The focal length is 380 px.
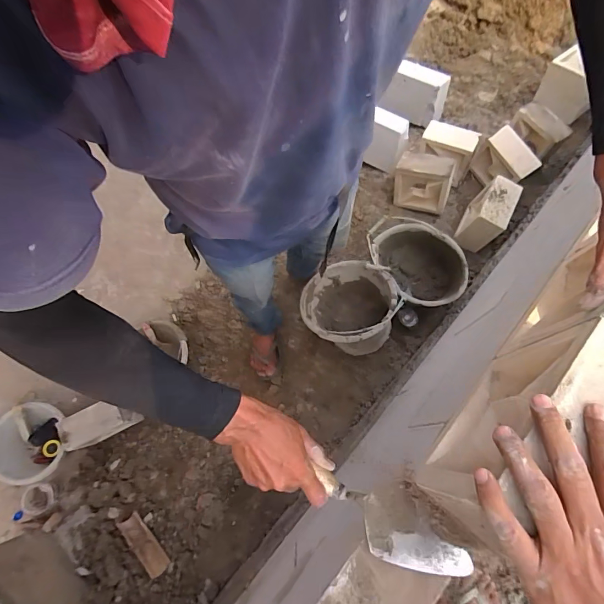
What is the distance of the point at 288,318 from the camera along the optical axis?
141.9 centimetres

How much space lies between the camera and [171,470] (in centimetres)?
118.0

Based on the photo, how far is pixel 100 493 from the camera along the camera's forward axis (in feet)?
3.996

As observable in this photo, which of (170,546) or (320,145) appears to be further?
(170,546)

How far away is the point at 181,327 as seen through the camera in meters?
1.467

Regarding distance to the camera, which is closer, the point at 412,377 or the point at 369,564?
the point at 369,564

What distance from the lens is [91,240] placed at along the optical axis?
1.034 feet

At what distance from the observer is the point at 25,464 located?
4.030 feet

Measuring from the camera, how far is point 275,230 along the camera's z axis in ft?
1.674

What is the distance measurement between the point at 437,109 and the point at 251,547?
5.469ft

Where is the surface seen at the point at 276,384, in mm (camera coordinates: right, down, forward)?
(-85, 273, 1252)

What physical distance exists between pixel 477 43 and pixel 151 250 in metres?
1.753

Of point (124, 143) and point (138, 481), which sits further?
point (138, 481)

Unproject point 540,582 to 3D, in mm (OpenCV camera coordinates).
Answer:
(159, 187, 253)

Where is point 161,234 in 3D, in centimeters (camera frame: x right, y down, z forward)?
(-56.0, -26.9, 151.1)

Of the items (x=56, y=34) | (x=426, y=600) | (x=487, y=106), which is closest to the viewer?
(x=56, y=34)

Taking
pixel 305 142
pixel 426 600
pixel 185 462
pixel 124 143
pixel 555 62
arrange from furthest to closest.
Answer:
pixel 555 62 > pixel 185 462 > pixel 426 600 > pixel 305 142 > pixel 124 143

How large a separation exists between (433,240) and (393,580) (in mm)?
1078

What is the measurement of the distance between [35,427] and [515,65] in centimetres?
240.9

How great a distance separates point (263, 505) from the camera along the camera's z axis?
1107mm

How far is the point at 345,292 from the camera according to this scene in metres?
1.279

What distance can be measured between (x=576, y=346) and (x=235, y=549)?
1.049 metres

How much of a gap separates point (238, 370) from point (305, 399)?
290 mm
